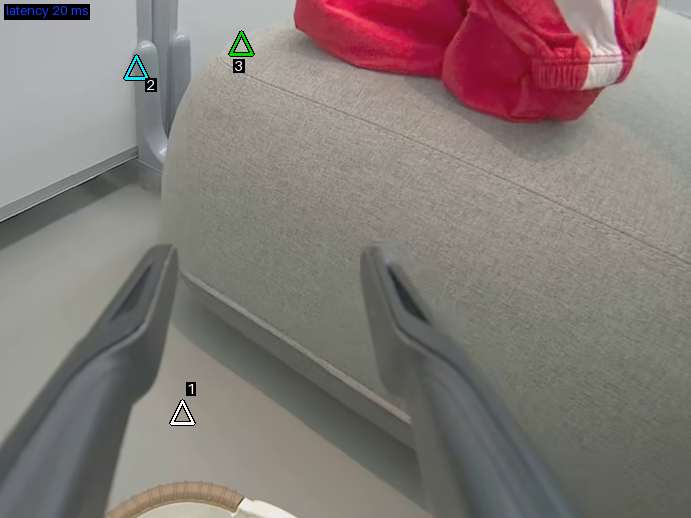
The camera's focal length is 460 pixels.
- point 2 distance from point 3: 29.1 centimetres
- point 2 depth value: 58.0 centimetres
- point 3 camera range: 38.1 centimetres
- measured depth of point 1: 46.3 centimetres
